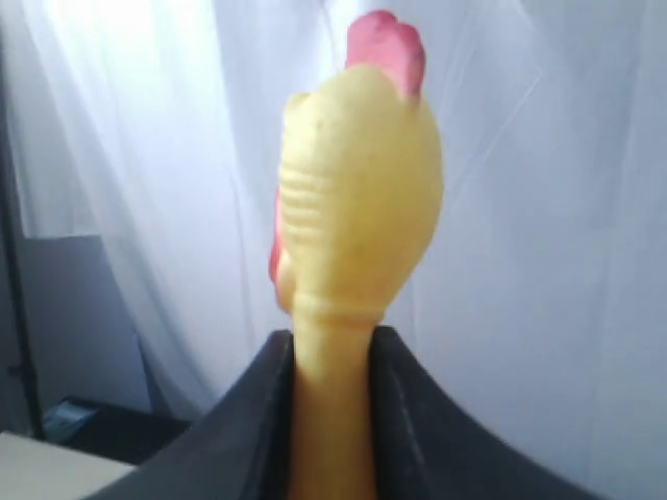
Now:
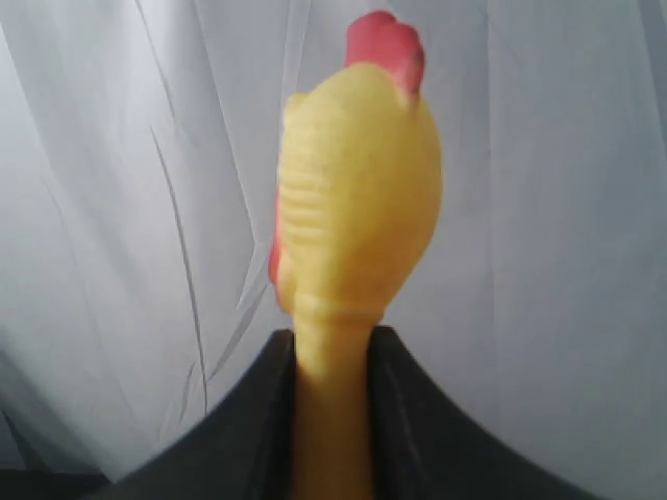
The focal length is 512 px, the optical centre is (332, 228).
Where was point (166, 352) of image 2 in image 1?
hidden
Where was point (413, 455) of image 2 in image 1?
on the gripper
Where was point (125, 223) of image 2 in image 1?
hidden
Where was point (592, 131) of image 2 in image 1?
out of view
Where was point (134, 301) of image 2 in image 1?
hidden
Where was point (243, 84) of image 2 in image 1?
hidden
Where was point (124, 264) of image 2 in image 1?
hidden
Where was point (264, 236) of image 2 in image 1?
hidden
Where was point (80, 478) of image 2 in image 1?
hidden
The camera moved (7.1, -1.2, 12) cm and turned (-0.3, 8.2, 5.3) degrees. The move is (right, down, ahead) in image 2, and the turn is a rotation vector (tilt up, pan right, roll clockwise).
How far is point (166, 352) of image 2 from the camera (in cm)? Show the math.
In image 1: hidden, so can't triangulate
Estimated depth ≈ 72.1 cm
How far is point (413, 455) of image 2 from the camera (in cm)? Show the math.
In image 1: it moves with the camera, so can't triangulate
Estimated depth ≈ 6.9 cm
